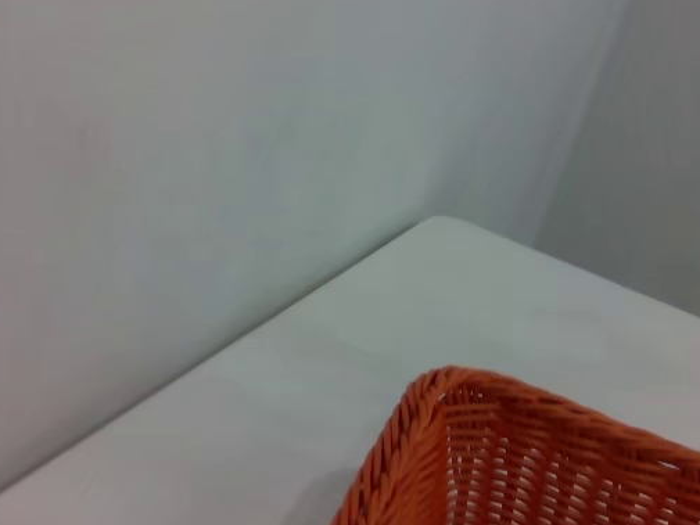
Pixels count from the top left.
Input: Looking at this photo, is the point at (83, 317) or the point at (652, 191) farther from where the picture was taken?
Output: The more distant is the point at (652, 191).
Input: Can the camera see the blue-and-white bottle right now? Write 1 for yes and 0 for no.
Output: 0
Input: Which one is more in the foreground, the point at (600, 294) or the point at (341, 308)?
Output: The point at (341, 308) is in front.
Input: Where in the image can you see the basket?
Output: (544, 495)
